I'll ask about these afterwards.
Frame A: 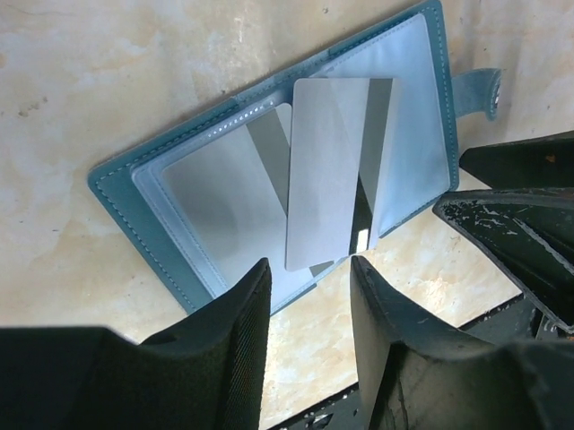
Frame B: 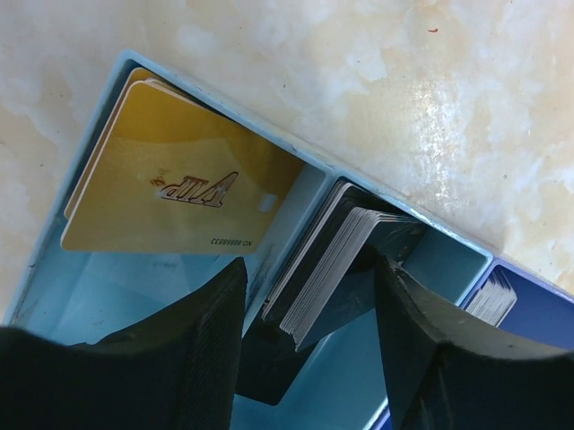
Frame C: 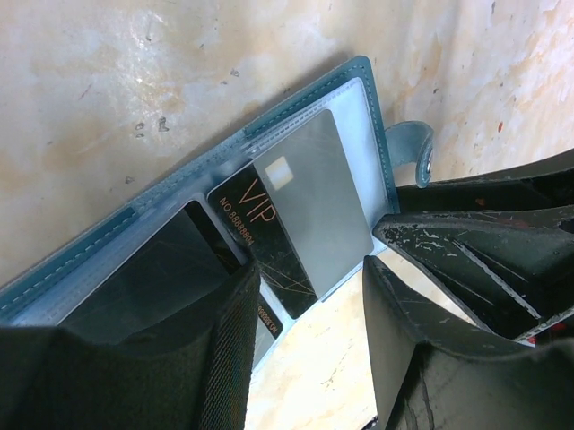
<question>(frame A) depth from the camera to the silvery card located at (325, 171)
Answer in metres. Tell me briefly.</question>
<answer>The depth is 0.169 m.</answer>
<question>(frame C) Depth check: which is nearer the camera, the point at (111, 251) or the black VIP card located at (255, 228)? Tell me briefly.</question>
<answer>The closer one is the point at (111, 251).</answer>
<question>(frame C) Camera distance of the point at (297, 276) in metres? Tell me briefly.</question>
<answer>I'd estimate 0.168 m.</answer>
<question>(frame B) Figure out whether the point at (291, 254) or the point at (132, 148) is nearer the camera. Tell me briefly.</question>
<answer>The point at (132, 148).</answer>
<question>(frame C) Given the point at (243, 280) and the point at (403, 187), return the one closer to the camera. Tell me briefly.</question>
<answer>The point at (243, 280) is in front.</answer>
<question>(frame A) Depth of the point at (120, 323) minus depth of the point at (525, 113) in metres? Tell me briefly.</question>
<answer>Roughly -0.075 m.</answer>
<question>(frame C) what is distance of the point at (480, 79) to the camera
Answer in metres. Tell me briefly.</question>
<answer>Maybe 0.223 m.</answer>
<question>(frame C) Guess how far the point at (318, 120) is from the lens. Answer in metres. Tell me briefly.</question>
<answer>Roughly 0.139 m from the viewpoint.</answer>
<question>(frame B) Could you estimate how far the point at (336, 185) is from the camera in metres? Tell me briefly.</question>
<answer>0.137 m.</answer>
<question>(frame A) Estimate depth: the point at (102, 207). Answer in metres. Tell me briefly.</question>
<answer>It's about 0.141 m away.</answer>
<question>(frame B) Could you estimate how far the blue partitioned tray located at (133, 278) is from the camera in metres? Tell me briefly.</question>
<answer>0.210 m from the camera.</answer>
